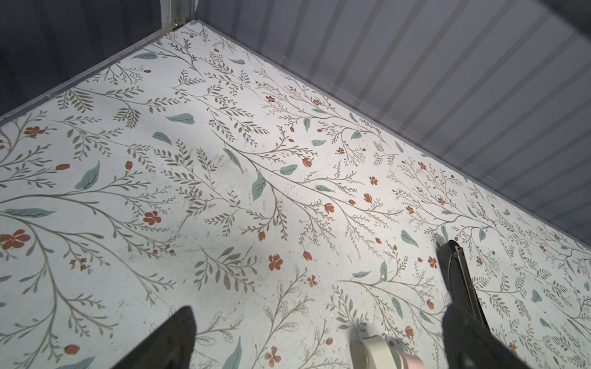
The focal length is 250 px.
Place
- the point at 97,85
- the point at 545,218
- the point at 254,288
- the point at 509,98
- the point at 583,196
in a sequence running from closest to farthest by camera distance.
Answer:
the point at 254,288, the point at 97,85, the point at 509,98, the point at 583,196, the point at 545,218

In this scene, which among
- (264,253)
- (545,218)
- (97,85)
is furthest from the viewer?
(545,218)

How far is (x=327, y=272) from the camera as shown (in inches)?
11.44

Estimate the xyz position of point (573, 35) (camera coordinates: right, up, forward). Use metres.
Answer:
(0.426, 0.214, 0.336)

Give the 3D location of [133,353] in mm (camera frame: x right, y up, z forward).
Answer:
(-45, -45, 77)

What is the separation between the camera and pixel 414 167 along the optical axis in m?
0.46

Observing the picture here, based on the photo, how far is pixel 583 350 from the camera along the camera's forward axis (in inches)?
14.16

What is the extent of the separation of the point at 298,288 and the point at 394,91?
0.40m

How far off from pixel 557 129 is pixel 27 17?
80.1 cm

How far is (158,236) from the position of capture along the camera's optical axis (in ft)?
0.83

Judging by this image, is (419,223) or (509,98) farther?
(509,98)

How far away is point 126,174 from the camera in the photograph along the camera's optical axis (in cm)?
27.6

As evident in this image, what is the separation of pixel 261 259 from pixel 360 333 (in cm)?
13.0

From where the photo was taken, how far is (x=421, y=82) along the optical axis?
455mm

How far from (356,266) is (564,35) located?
458mm

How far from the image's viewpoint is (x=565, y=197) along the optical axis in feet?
1.70

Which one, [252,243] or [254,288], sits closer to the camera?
[254,288]

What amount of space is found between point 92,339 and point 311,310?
177 millimetres

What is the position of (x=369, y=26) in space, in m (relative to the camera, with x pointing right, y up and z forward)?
(0.132, 0.260, 0.420)

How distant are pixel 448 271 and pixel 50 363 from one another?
1.329ft

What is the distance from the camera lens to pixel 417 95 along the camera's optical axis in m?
0.47

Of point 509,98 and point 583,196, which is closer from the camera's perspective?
point 509,98

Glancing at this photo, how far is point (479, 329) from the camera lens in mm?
74
